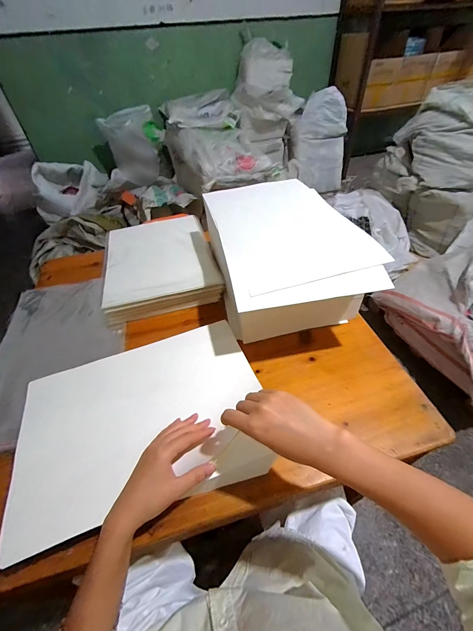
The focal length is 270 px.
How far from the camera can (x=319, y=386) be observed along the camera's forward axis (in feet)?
1.675

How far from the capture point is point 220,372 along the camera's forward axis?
48.6cm

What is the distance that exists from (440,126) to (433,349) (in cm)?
125.4

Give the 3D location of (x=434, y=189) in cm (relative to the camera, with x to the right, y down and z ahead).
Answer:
(111.2, -70.7, 153.9)

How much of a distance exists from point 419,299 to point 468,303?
0.167 m

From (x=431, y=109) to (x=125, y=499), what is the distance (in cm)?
218.1

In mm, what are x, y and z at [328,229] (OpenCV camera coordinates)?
(196, -182, 582)

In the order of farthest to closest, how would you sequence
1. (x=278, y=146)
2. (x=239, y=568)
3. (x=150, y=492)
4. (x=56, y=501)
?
(x=278, y=146) > (x=239, y=568) > (x=56, y=501) > (x=150, y=492)

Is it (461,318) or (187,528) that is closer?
(187,528)

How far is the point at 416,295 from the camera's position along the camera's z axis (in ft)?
4.003

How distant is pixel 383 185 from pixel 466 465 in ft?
5.521

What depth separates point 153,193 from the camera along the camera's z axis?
1642 mm

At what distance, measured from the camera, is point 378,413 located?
0.475m

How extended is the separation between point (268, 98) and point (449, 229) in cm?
142.0

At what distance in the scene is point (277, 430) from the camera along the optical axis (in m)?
0.294

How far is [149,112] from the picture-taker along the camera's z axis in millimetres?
2107

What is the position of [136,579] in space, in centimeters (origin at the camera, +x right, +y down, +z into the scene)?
(-17.2, 45.4, 47.1)

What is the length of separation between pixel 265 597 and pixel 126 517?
0.720 feet

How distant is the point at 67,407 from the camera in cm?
45.1

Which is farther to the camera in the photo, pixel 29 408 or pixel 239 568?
pixel 239 568

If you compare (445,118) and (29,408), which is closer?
(29,408)

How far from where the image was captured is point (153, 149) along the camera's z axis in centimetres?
209.1

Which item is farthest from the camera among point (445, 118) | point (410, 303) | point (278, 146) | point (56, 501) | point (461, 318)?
point (278, 146)
